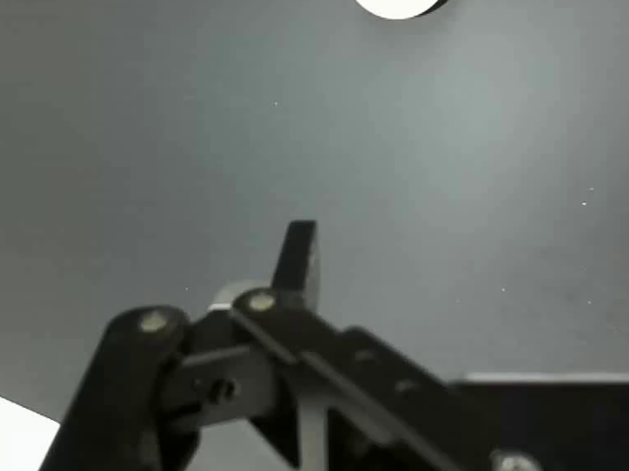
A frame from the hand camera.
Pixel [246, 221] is 0 inches above the table.
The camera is 16 inches above the table.
